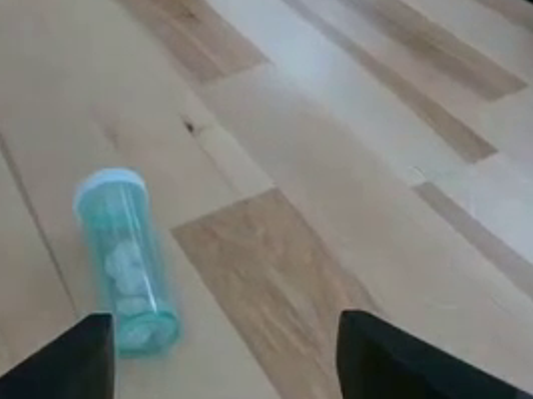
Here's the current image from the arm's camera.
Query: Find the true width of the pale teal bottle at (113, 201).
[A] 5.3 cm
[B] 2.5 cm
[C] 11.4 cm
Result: B
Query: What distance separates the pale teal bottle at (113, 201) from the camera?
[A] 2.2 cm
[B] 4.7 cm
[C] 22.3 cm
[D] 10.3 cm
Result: C
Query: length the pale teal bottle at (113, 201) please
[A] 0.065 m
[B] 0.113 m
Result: A
